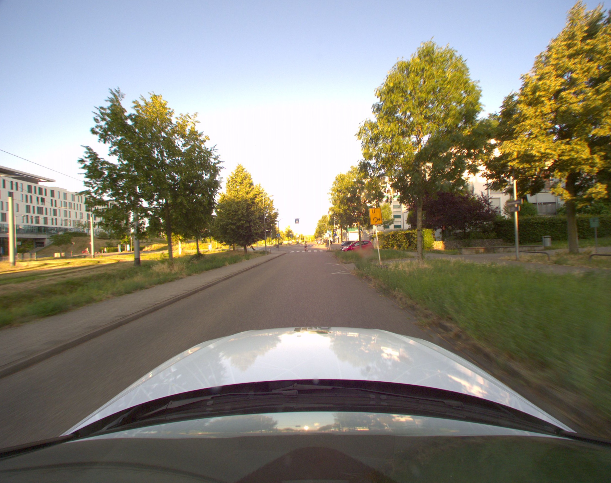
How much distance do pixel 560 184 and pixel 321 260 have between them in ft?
45.9

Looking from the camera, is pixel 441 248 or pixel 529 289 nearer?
pixel 529 289

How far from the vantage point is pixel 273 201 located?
29934 millimetres

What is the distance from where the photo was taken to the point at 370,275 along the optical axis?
8641 millimetres

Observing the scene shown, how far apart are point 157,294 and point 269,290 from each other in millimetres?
3283

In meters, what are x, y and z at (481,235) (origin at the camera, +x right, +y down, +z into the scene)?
(16.81, -0.45, 22.36)

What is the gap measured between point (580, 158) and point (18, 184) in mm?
126800

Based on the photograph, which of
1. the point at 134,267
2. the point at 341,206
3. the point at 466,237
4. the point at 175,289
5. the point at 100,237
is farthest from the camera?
the point at 100,237

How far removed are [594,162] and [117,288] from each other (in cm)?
1811

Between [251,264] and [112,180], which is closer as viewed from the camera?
[112,180]

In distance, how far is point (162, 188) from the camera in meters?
11.2

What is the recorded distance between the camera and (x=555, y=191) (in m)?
10.4

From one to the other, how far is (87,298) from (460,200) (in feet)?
82.9

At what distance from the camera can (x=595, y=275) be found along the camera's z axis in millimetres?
5649

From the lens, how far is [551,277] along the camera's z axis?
5305mm

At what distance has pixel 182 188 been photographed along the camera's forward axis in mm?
10562

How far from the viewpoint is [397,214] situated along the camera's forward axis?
65208 millimetres

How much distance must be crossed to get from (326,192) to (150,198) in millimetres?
14787

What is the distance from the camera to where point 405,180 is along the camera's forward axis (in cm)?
958

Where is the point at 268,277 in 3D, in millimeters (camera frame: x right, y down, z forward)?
(-1795, 1608, 10030)

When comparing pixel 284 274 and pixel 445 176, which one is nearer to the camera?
pixel 445 176

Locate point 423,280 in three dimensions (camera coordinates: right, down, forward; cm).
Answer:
(265, 92, 534)

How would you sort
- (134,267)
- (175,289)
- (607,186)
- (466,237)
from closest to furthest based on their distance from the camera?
(175,289) < (607,186) < (134,267) < (466,237)
